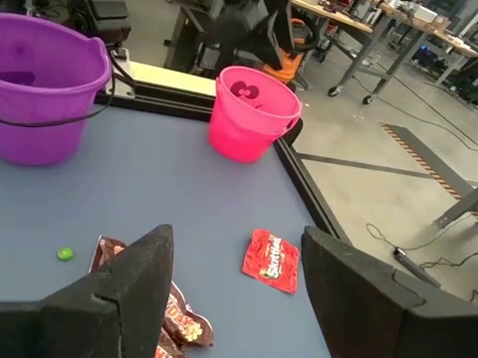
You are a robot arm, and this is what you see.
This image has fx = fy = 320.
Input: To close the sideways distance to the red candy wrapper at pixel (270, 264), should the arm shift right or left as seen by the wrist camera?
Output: right
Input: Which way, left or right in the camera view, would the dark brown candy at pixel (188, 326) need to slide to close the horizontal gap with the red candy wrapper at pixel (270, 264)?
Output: right
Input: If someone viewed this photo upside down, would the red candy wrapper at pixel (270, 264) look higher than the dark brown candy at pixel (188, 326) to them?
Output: no
